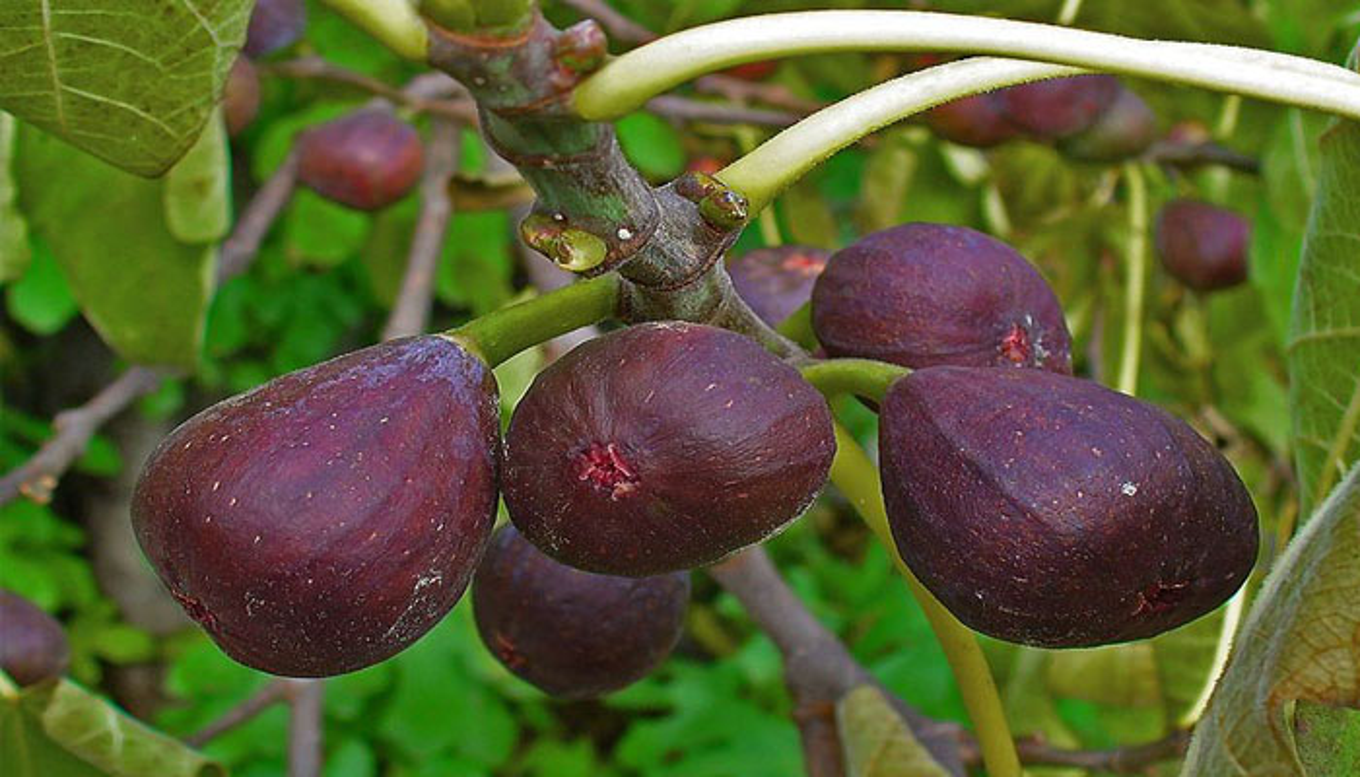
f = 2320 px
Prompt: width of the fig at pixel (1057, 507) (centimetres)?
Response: roughly 3.7 centimetres

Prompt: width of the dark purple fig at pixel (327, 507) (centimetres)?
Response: roughly 4.0 centimetres

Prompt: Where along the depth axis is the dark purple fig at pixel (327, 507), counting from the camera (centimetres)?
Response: roughly 31.2 centimetres

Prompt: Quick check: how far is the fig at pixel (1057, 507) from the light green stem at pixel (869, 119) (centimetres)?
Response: roughly 5.9 centimetres

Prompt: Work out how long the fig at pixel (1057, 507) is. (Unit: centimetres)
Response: roughly 5.4 centimetres

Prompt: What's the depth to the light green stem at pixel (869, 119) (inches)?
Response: roughly 12.5 inches

